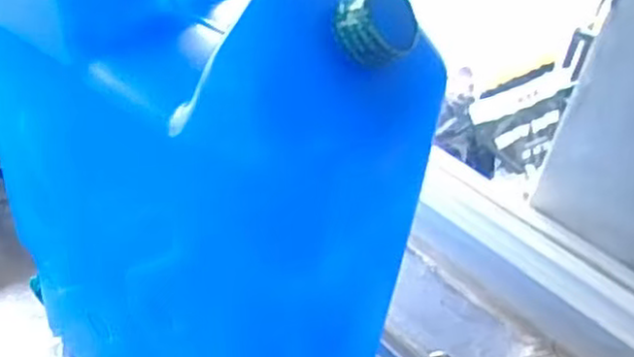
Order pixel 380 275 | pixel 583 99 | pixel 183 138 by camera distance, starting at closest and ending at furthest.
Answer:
1. pixel 183 138
2. pixel 380 275
3. pixel 583 99

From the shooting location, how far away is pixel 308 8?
36.6cm

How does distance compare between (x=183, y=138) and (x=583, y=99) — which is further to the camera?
(x=583, y=99)

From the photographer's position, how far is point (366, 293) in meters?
0.480

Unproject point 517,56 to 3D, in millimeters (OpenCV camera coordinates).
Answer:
(494, -309, 1991)

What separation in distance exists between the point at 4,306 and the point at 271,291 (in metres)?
0.422

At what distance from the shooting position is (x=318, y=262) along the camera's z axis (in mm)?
418

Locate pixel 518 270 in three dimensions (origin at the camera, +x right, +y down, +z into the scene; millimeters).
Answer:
(155, 75, 601)

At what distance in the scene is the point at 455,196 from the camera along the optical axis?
64.2 centimetres

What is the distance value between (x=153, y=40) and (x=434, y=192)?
30.3 centimetres

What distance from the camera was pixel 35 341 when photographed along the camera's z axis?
0.660m

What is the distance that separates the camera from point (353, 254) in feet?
1.433

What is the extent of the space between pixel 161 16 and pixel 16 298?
42.0 cm

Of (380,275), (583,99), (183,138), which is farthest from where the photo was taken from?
(583,99)

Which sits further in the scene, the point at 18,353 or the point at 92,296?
the point at 18,353

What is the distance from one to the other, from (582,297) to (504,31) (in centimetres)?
151.6

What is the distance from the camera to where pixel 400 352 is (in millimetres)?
703

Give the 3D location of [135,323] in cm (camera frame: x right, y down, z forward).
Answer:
(-13.1, 10.5, 48.9)

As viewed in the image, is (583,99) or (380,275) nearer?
(380,275)

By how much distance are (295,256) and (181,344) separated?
116 mm

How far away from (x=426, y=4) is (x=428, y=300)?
5.073ft

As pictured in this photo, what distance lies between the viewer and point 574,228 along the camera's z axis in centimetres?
63.1

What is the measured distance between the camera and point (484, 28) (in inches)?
79.65
